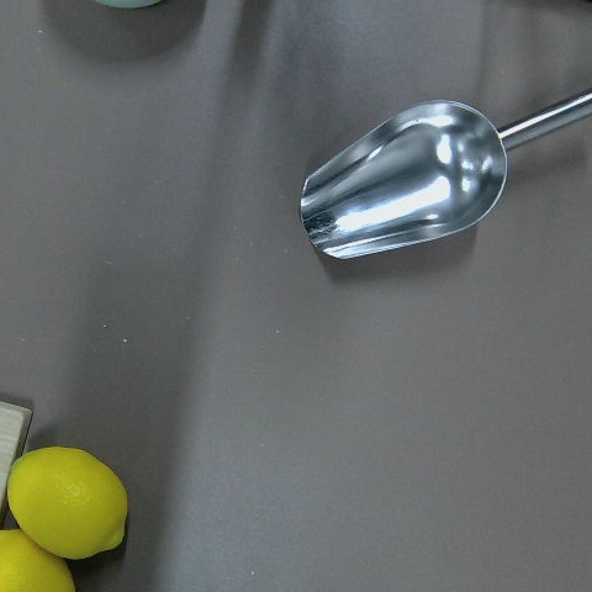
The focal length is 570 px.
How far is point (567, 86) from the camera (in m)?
0.451
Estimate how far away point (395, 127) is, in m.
0.420
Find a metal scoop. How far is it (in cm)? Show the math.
Location: (421, 178)
Edge pixels: (448, 101), (485, 214)
Size in the image = √((485 - 448)² + (214 - 101)²) = 119 px
True size ≈ 8.6 cm
Depth = focal length × true size / size in the image = 570 × 8.6 / 119 = 41.2 cm
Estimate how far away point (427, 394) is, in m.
0.434
